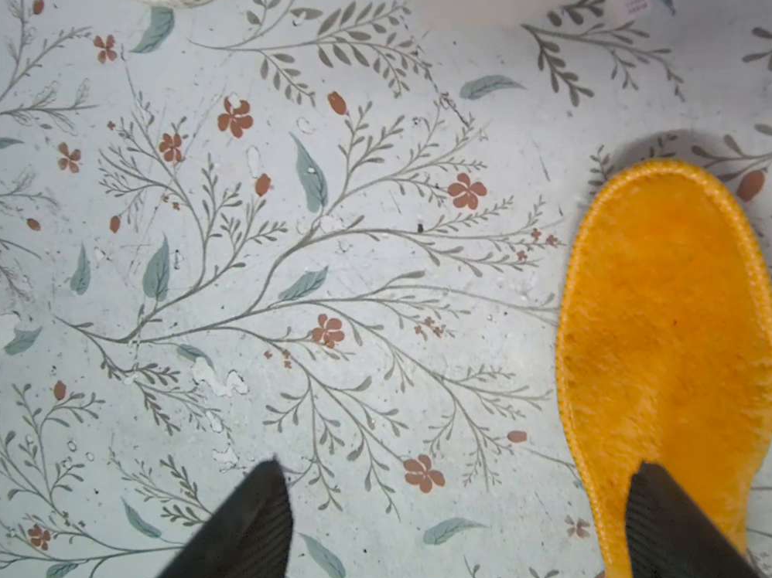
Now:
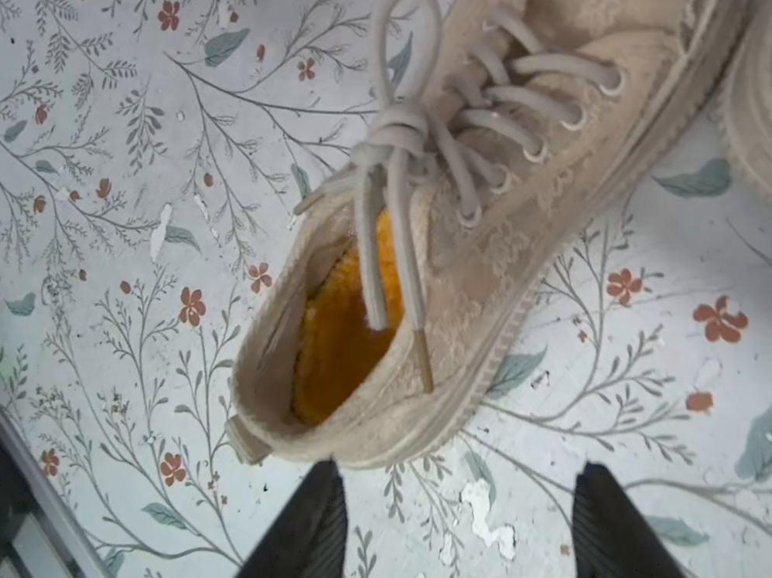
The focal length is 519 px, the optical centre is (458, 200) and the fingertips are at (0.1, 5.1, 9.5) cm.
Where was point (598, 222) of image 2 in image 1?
[126, 116]
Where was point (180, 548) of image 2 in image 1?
out of view
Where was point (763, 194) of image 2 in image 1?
[194, 0]
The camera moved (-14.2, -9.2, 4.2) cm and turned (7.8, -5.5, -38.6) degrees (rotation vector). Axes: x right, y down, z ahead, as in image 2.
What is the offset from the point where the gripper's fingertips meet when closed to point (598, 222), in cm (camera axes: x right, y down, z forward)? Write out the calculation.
Match in image 1: (126, 116)
Lens distortion: small
Without the rotation = (126, 116) rotated by (-7.8, 5.5, 38.6) degrees = (290, 27)
Disparity in x = 290 - 598 = -308 px
Pixels from centre = 290 - 458 = -168 px
Depth = (focal length · move right - pixels from centre · move ahead) / disparity = (519 · (-14.2) - (-168) · 4.2) / (-308) = (-7369.8 - (-705.6)) / (-308) = -6664.2 / (-308) = 21.6 cm
Right of the camera = (x - centre x) · depth / focal length = (598 - 458) · 21.6 / 519 = 5.8 cm
Down from the camera = (y - centre y) · depth / focal length = (222 - 200) · 21.6 / 519 = 0.9 cm
From the fingertips = (right, down, depth) - fingertips = (5.8, 0.9, 21.6) - (0.1, 5.1, 9.5) = (5.7, -4.2, 12.1) cm
Between the fingers? no
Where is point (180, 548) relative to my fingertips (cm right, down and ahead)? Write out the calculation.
Match in image 1: out of view, so can't triangulate
Depth by eye ≈ 26.3 cm
Right of the camera ≈ -14.1 cm
Down from the camera ≈ 16.5 cm
From the fingertips = (right, down, depth) - fingertips = (-14.1, 16.5, 26.3) - (0.1, 5.1, 9.5) = (-14.2, 11.4, 16.8) cm
Between the fingers? no
